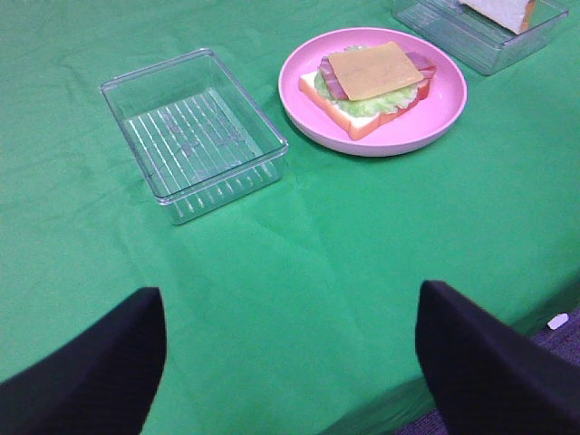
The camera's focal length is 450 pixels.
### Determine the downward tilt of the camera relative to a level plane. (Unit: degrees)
55

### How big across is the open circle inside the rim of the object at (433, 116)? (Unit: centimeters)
20.0

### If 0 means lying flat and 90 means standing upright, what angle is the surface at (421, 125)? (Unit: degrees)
6

